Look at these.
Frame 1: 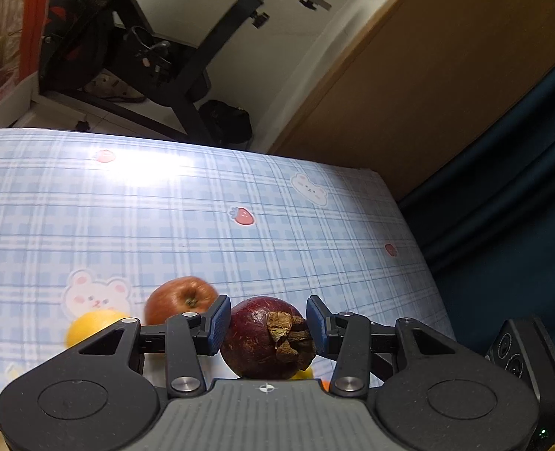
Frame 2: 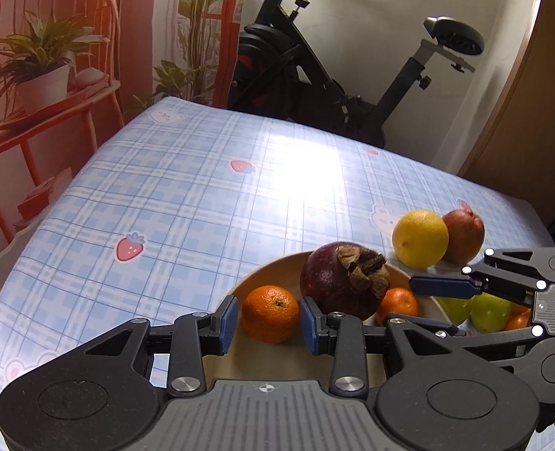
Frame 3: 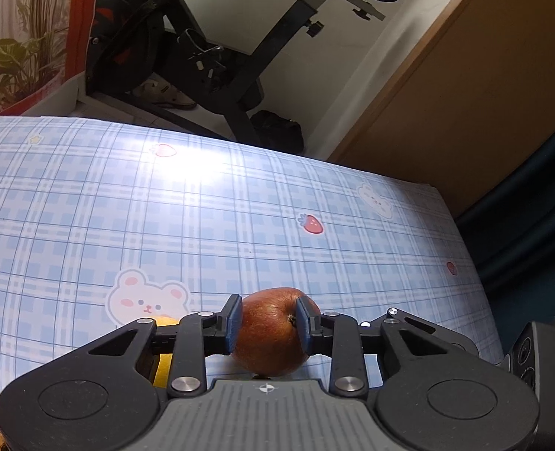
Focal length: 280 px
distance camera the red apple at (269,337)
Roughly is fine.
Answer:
14 centimetres
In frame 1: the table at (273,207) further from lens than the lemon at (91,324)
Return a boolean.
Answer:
true
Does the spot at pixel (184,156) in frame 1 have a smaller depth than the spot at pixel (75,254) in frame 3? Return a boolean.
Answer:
false
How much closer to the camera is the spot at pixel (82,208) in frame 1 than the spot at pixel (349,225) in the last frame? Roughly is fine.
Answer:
11 centimetres
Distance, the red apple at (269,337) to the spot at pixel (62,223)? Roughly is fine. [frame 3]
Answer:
20 centimetres
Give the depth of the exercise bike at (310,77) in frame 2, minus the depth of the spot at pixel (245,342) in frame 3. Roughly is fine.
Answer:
81 centimetres
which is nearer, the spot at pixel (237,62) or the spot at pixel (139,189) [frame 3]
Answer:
the spot at pixel (139,189)
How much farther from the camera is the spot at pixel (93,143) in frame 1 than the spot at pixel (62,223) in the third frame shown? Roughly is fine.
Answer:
7 centimetres
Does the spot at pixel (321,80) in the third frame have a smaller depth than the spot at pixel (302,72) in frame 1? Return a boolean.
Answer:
false
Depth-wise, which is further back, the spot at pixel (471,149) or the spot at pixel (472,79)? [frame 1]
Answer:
the spot at pixel (471,149)
